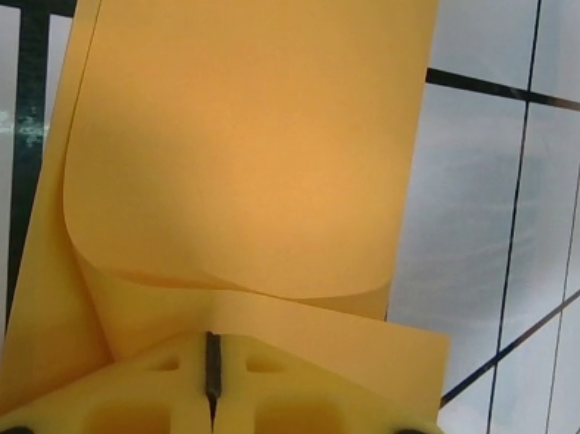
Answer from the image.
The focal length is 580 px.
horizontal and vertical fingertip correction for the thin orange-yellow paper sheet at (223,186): 0.2 cm to the right; 2.4 cm up
